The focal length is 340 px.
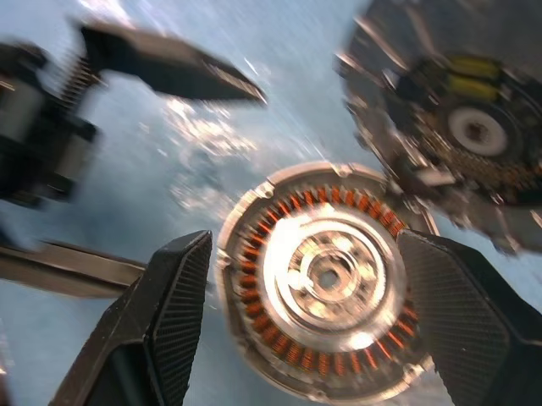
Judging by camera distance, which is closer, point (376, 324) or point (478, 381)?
point (478, 381)

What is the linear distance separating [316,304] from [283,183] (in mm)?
57

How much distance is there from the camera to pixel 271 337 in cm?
14.1

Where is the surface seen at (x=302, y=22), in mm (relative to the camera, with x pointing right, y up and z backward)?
(25, 123, -225)

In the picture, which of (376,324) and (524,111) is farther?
(376,324)

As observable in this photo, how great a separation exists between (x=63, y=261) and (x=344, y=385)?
113 millimetres

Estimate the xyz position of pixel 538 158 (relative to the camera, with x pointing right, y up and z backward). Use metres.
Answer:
(0.071, 0.012, -0.086)

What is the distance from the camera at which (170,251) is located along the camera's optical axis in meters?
0.081

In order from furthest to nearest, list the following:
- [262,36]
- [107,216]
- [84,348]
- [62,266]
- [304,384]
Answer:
1. [262,36]
2. [107,216]
3. [304,384]
4. [62,266]
5. [84,348]

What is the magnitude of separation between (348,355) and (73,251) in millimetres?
110

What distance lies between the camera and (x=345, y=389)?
0.130 m

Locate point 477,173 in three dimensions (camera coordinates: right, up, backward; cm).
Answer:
(6.6, 0.9, -10.3)

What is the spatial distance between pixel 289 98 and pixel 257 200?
84 millimetres

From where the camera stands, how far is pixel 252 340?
14.0 centimetres

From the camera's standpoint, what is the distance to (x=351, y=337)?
137 mm

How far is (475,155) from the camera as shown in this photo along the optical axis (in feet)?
0.329

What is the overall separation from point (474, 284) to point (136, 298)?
69mm

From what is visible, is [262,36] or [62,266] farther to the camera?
[262,36]

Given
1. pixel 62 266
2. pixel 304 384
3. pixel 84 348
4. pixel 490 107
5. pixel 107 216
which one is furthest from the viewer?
pixel 107 216

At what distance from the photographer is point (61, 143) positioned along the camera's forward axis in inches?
4.72

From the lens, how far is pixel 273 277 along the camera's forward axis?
149mm

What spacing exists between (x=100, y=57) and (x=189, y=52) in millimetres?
40

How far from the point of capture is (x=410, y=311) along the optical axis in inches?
5.36
